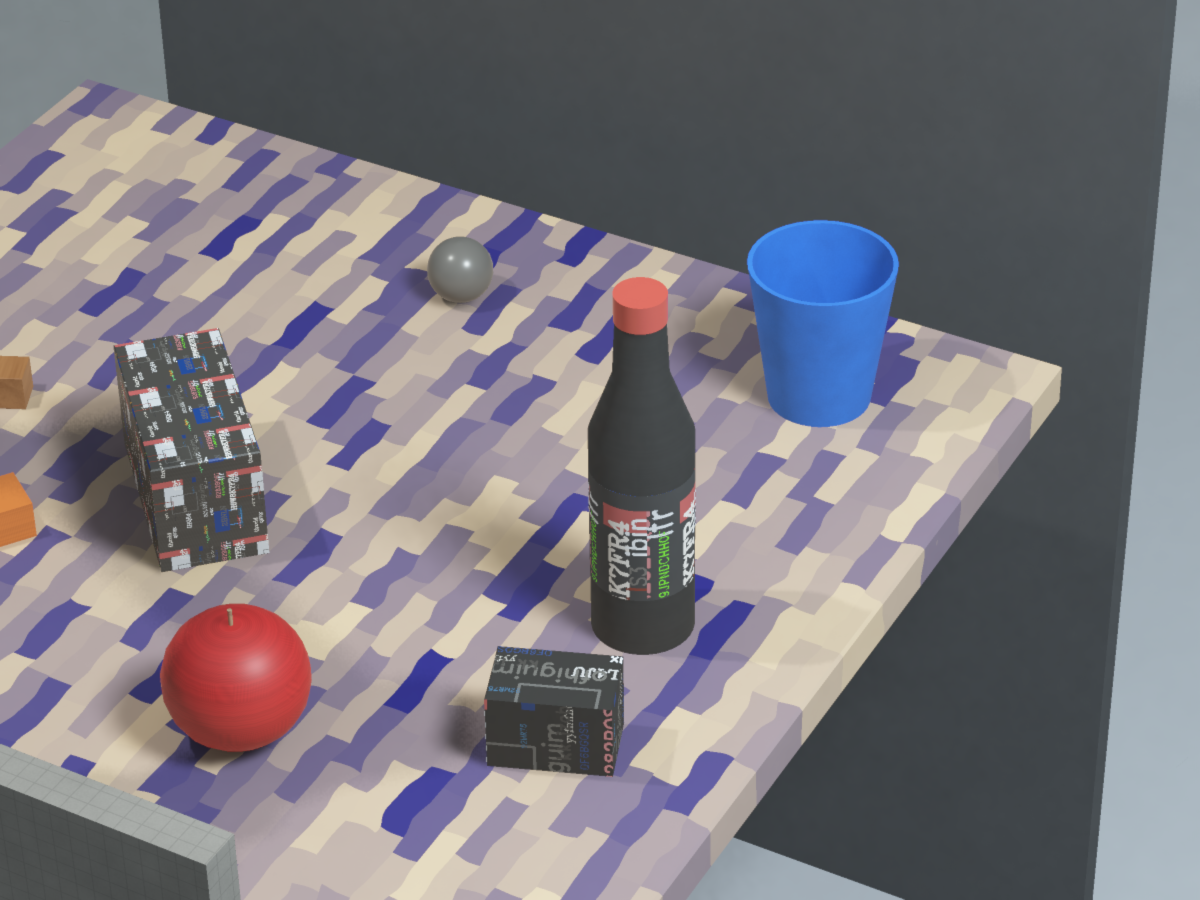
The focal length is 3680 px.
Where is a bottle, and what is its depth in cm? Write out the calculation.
Location: (641, 485)
Edge pixels: (588, 466), (694, 466)
Apparent size = 694 - 588 = 106 px
Actual size ~ 5.9 cm
Depth = focal length * actual size / apparent size = 3680 * 5.9 / 106 = 204.8 cm
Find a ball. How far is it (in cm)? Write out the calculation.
Location: (460, 269)
Edge pixels: (460, 236), (460, 302)
Apparent size = 302 - 236 = 66 px
Actual size ~ 4.2 cm
Depth = focal length * actual size / apparent size = 3680 * 4.2 / 66 = 234.2 cm
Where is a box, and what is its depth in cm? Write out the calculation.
Location: (554, 711)
Edge pixels: (484, 705), (623, 717)
Apparent size = sqrt((623 - 484)**2 + (717 - 705)**2) = 140 px
Actual size ~ 7.6 cm
Depth = focal length * actual size / apparent size = 3680 * 7.6 / 140 = 199.8 cm
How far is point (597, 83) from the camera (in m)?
2.52
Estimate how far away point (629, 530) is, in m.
2.04
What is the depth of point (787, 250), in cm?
226.9
